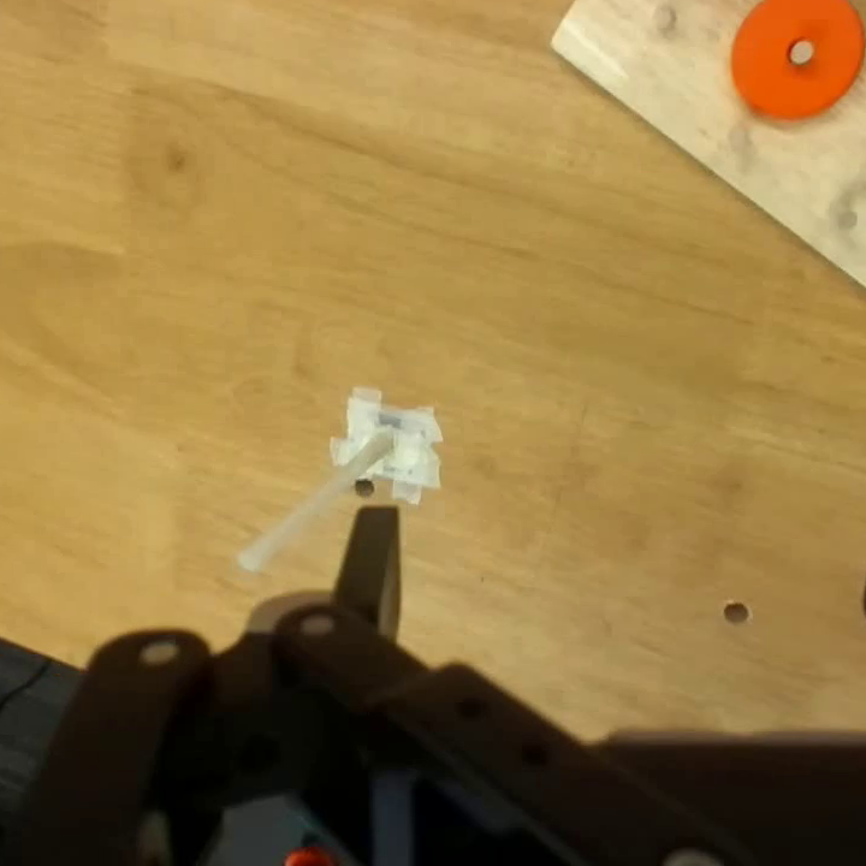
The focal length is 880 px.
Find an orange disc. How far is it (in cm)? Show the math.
Pixel: (798, 46)
Edge pixels: (731, 60), (862, 60)
Size in the image = 862 − 731 = 131 px
Real size ≈ 3.7 cm
Distance = focal length × real size / size in the image = 880 × 3.7 / 131 = 24.9 cm
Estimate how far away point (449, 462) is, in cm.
36.0
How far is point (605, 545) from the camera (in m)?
0.353
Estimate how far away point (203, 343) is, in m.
0.373
